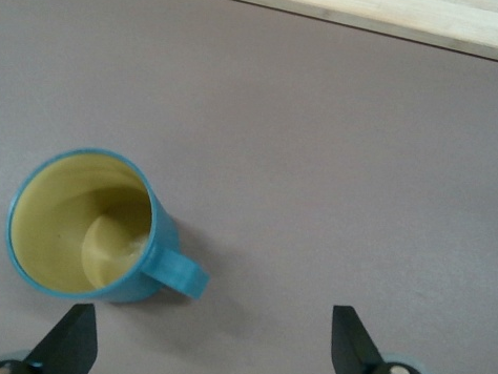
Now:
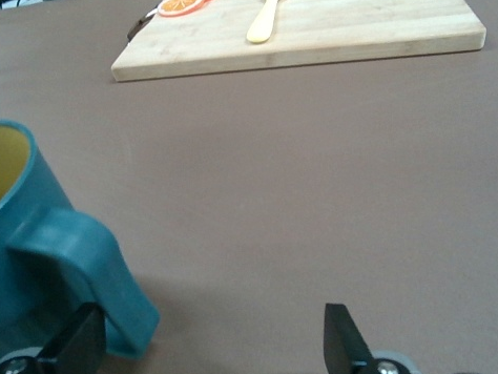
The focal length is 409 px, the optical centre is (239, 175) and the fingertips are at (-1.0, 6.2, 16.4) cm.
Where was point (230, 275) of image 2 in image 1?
[254, 242]
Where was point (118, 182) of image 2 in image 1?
[171, 126]
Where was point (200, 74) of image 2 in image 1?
[256, 4]
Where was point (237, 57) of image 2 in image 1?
[297, 2]
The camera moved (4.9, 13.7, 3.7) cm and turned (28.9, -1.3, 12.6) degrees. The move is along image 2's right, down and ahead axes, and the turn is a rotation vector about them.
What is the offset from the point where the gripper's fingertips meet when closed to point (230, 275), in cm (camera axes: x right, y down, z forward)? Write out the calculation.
Match in image 1: (254, 242)
Lens distortion: small
With the camera's turn undone = (254, 242) rotated by (-28.9, 1.3, -12.6) degrees = (313, 487)
Parallax in y = 487 − 275 = 212 px
Pixels from centre = 487 − 175 = 312 px
Depth = (focal length × move down − pixels from centre × move ahead) ÷ parallax = (409 × 13.7 − 312 × 3.7) ÷ 212 = (5603.3 − 1154.4) ÷ 212 = 4448.9 ÷ 212 = 21.0 cm
Right of the camera = (x − centre x) × depth ÷ focal length = (230 − 239) × 21.0 ÷ 409 = -0.5 cm
Down from the camera = (y − centre y) × depth ÷ focal length = (275 − 175) × 21.0 ÷ 409 = 5.1 cm
Offset = (right, down, depth) − fingertips = (-0.5, 5.1, 21.0) − (-1.0, 6.2, 16.4) = (0.5, -1.1, 4.6) cm
Between the fingers? no
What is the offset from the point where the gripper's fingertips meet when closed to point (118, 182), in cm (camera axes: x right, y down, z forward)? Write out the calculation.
Match in image 1: (171, 126)
Lens distortion: small
With the camera's turn undone = (171, 126) rotated by (-28.9, 1.3, -12.6) degrees = (190, 356)
Parallax in y = 356 − 182 = 174 px
Pixels from centre = 356 − 175 = 181 px
Depth = (focal length × move down − pixels from centre × move ahead) ÷ parallax = (409 × 13.7 − 181 × 3.7) ÷ 174 = (5603.3 − 669.7) ÷ 174 = 4933.6 ÷ 174 = 28.4 cm
Right of the camera = (x − centre x) × depth ÷ focal length = (118 − 239) × 28.4 ÷ 409 = -8.4 cm
Down from the camera = (y − centre y) × depth ÷ focal length = (182 − 175) × 28.4 ÷ 409 = 0.5 cm
Offset = (right, down, depth) − fingertips = (-8.4, 0.5, 28.4) − (-1.0, 6.2, 16.4) = (-7.4, -5.7, 12.0) cm
Between the fingers? no
